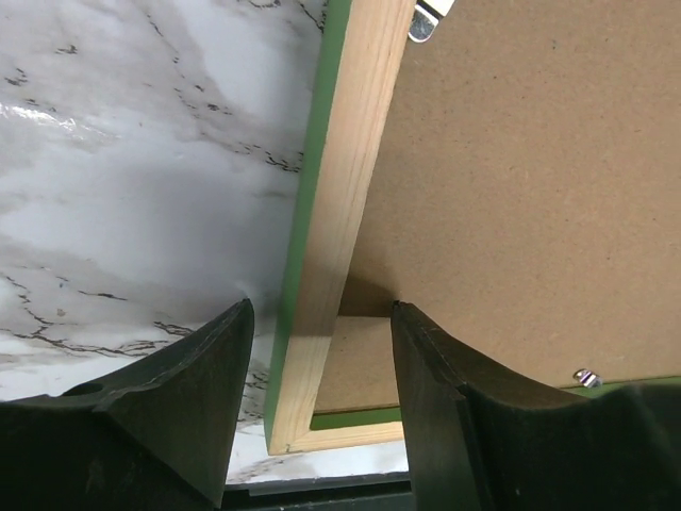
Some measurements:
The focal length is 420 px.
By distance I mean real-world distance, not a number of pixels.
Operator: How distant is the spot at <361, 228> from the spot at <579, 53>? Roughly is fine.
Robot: 9 cm.
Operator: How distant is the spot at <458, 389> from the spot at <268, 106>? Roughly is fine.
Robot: 9 cm.
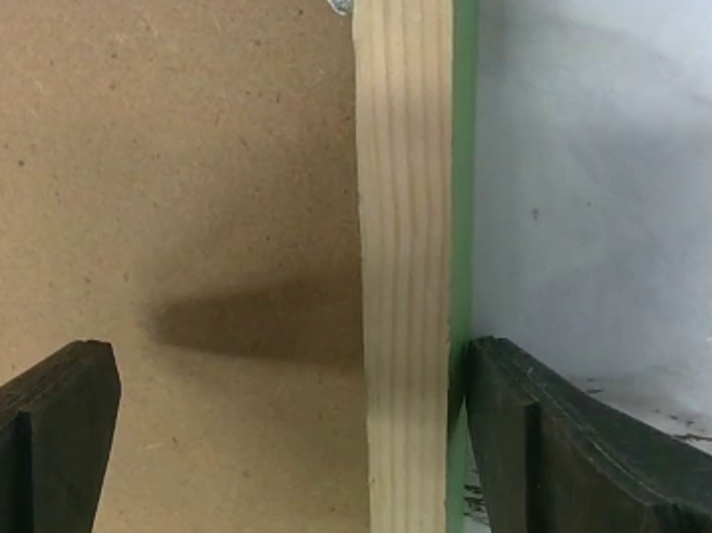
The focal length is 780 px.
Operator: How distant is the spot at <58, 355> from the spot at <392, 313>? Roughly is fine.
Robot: 6 cm.
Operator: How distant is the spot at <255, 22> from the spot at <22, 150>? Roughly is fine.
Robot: 6 cm.
